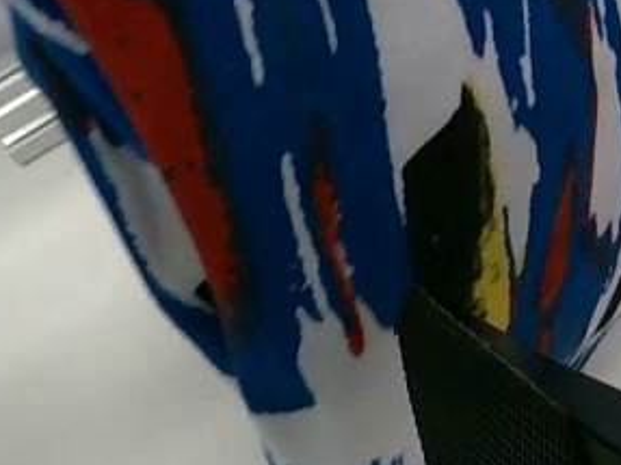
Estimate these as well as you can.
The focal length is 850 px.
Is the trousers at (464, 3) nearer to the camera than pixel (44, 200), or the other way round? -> trousers at (464, 3)
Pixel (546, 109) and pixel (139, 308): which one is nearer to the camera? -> pixel (546, 109)
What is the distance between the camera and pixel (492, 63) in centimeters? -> 16.2
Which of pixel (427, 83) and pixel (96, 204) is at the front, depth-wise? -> pixel (427, 83)
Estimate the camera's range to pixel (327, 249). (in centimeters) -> 14.9
